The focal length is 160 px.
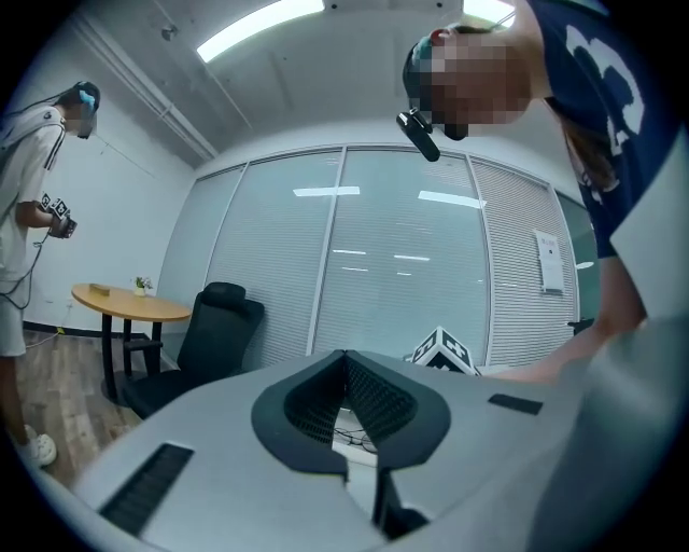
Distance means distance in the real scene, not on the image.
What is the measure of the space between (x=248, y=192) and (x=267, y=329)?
4.211 ft

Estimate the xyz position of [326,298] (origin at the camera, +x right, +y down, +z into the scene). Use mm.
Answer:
(-113, 151, 1011)

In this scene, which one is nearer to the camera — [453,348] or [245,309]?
[453,348]

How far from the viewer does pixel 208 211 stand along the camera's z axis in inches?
55.88

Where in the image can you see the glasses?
(351,437)

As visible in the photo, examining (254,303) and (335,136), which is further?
(335,136)

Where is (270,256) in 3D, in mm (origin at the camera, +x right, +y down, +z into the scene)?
(-549, -134, 1144)

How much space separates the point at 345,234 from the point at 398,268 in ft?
1.387

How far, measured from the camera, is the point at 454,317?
0.855m

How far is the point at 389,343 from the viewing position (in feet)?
2.932

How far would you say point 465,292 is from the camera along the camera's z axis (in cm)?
87.1

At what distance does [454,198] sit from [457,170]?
0.323 meters

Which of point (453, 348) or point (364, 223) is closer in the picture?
point (453, 348)

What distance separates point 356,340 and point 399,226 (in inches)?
30.55

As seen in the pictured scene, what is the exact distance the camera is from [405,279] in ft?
3.134

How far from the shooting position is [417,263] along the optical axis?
0.963m

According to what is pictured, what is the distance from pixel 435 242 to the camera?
38.19 inches

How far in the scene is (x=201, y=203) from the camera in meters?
1.493
